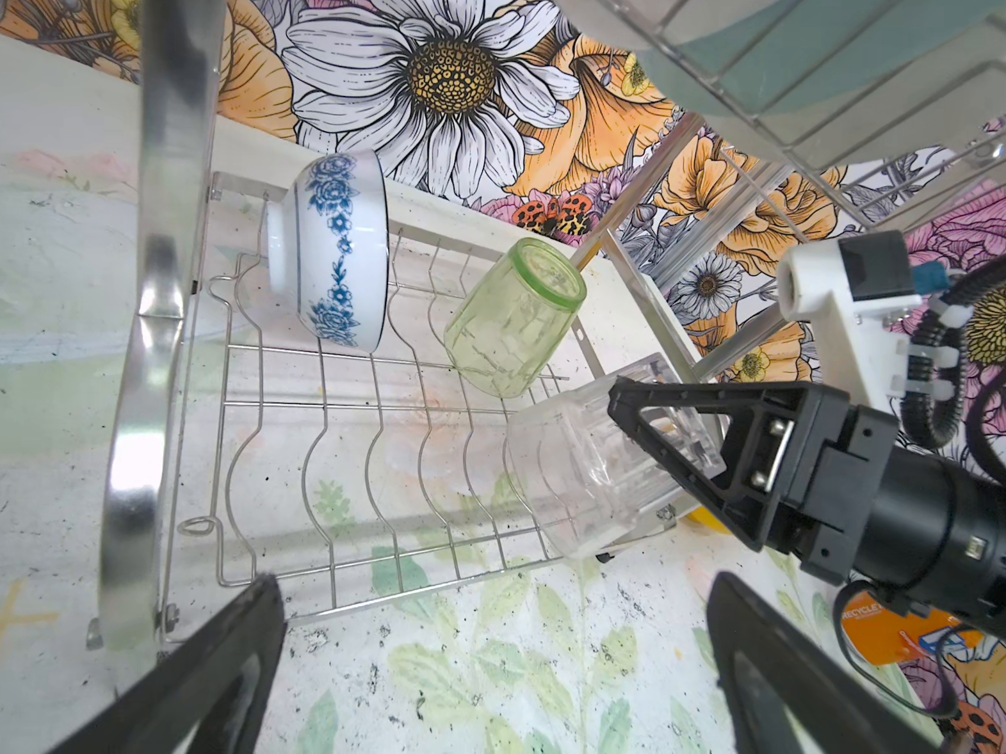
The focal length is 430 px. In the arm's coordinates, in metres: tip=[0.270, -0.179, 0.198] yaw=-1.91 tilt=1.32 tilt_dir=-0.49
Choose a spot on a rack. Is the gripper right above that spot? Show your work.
Rack: at (175, 185)
Where the gripper would land: (287, 736)
Gap right in the picture ~ -0.095 m
Gap up in the picture ~ 0.067 m
Picture right, in the arm's axes = (cos(yaw), sin(yaw)) = (cos(-1.91), sin(-1.91)) = (-0.333, -0.943)
Picture up, in the arm's axes = (-sin(yaw), cos(yaw)) = (0.943, -0.333)
Move = gap right * picture right + gap up * picture up = -0.095 * (-0.333, -0.943) + 0.067 * (0.943, -0.333) = (0.095, 0.067) m
New position = tip + move = (0.270, -0.179) + (0.095, 0.067) = (0.365, -0.112) m
Length of the move = sqrt(0.095**2 + 0.067**2) = 0.116 m
Lined up (within 0.02 m)? 0.116 >= 0.02, so no
